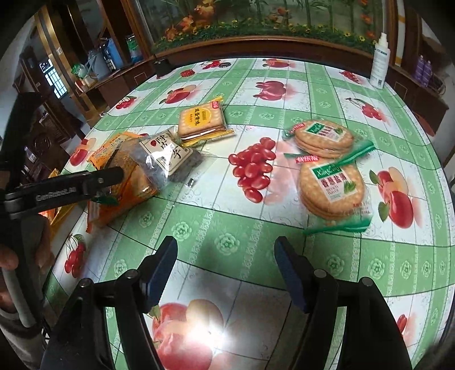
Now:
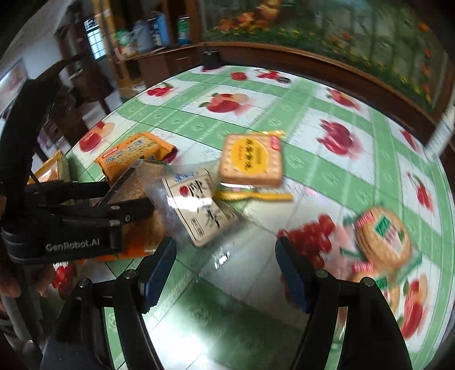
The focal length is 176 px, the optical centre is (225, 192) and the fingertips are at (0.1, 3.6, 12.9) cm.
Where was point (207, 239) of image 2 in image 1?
[174, 168]
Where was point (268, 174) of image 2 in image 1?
[212, 123]
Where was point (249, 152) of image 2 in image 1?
[197, 115]
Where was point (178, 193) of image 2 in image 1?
[150, 145]
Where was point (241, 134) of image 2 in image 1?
[190, 107]
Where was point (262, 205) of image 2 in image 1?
[214, 144]
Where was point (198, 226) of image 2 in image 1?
[167, 161]
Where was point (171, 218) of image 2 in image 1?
[149, 163]
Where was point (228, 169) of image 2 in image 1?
[184, 129]
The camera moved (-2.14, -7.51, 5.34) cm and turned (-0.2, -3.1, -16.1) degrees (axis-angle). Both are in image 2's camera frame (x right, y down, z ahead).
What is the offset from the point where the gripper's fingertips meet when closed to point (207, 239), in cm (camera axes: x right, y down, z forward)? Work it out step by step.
Same point in image 1: (174, 168)
Lens distortion: small
Corrected for the turn = (174, 168) rotated by (0.2, 3.1, 16.1) degrees = (193, 156)
Parallax in y = 156 - 239 = -83 px
Pixels from centre = 156 - 192 = -36 px
Depth = (focal length · move down - pixels from centre · move ahead) / parallax = (176 · (-7.51) - (-36) · 5.34) / (-83) = (-1321.76 - (-192.24)) / (-83) = -1129.52 / (-83) = 13.6 cm
Right of the camera ≈ -1.4 cm
Down from the camera ≈ 3.8 cm
From the fingertips = (right, down, depth) - fingertips = (-1.4, 3.8, 13.6) - (0.1, 3.6, 12.9) = (-1.5, 0.2, 0.7) cm
Between the fingers? maybe
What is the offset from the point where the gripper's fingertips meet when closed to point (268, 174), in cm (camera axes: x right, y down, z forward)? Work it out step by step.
Same point in image 1: (212, 123)
Lens distortion: too large to triangulate
Depth ≈ 16.6 cm
Right of the camera = (x - centre x) · depth / focal length = (268 - 225) · 16.6 / 176 = 4.1 cm
Down from the camera = (y - centre y) · depth / focal length = (174 - 192) · 16.6 / 176 = -1.7 cm
From the fingertips = (right, down, depth) - fingertips = (4.1, -1.7, 16.6) - (0.1, 3.6, 12.9) = (4.0, -5.3, 3.7) cm
Between the fingers? no
